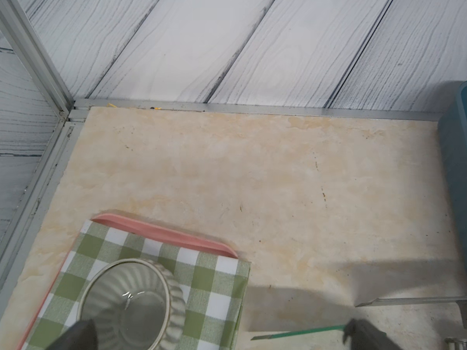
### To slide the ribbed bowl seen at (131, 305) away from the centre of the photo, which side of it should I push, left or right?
right

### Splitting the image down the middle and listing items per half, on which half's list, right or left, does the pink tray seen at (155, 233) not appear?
right

